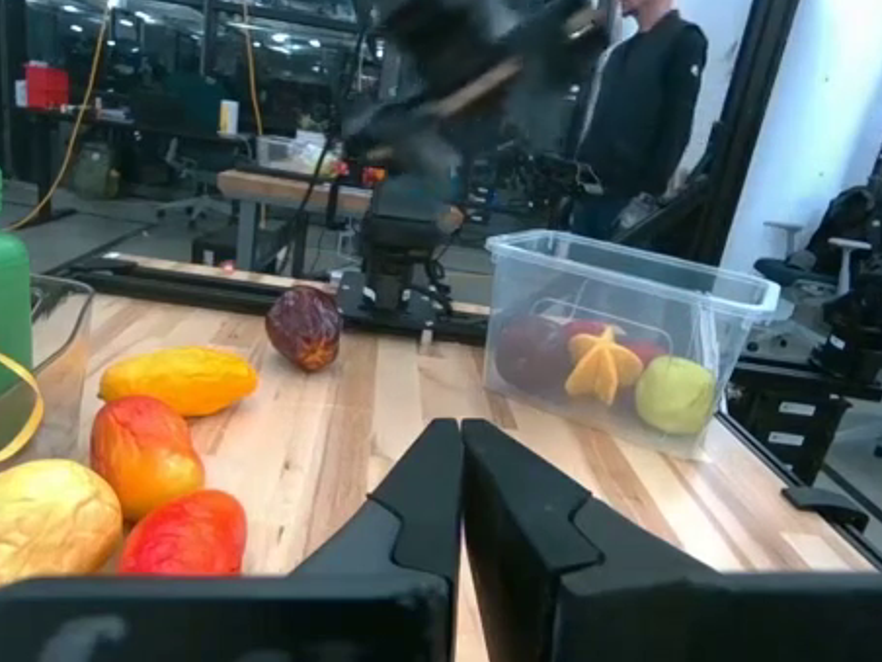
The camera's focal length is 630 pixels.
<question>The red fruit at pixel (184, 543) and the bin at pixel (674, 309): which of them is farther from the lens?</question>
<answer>bin</answer>
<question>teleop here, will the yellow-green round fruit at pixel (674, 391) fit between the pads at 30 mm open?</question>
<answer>nope</answer>
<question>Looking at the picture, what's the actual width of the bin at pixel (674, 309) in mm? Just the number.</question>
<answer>215</answer>
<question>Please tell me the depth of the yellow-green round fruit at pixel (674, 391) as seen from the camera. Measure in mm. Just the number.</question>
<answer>550</answer>
